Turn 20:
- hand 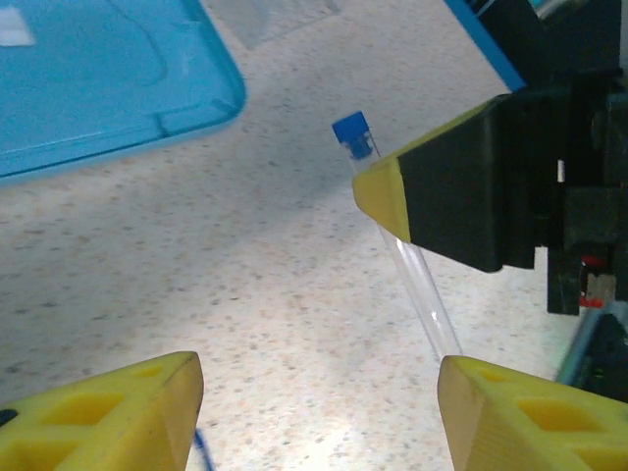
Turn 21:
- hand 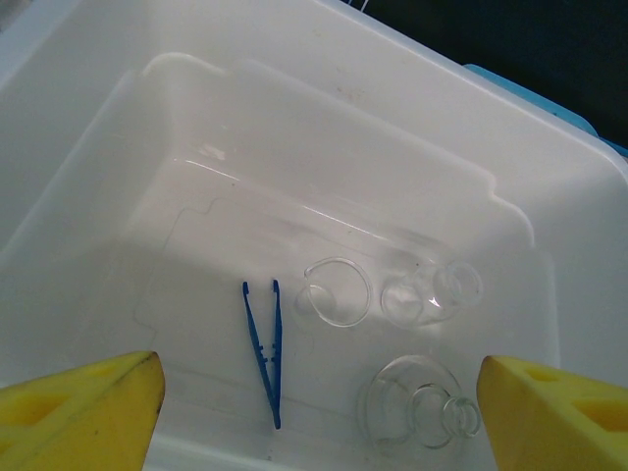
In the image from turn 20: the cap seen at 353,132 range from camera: 0.17 metres
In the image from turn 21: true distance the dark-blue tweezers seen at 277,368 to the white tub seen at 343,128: 0.18 metres
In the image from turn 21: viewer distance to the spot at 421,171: 0.28 metres
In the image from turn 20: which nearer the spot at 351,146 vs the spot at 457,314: the spot at 351,146
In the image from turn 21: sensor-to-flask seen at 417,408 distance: 0.31 metres
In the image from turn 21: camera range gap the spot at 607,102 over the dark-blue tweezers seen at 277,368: 0.26 metres
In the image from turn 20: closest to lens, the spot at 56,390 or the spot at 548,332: the spot at 56,390
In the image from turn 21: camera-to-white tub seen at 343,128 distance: 0.26 metres
